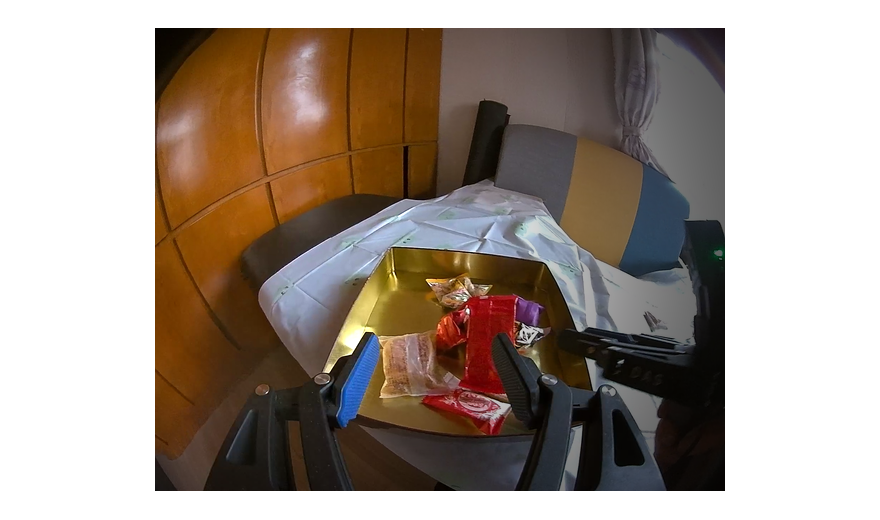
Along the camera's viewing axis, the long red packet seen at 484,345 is 22 centimetres out.
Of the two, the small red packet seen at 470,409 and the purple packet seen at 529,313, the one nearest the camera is the small red packet.
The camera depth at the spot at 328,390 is 7 centimetres.
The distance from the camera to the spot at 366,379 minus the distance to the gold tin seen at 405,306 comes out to -24 centimetres.
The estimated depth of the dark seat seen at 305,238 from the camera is 51 centimetres.
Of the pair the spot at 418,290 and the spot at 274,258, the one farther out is the spot at 274,258.
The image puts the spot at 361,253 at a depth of 45 centimetres.
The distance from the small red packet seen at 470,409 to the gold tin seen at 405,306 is 19 centimetres.
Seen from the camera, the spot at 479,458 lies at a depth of 16 centimetres.
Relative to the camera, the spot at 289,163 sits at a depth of 56 centimetres.
